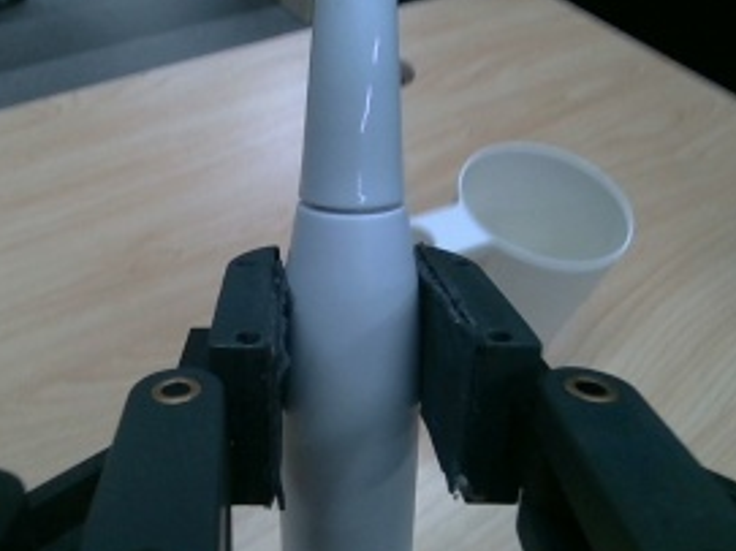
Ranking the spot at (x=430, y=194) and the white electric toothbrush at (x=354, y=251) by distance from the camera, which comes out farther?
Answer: The spot at (x=430, y=194).
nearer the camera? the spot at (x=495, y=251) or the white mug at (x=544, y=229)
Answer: The spot at (x=495, y=251).
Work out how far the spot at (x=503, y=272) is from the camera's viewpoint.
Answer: 25.1 cm.
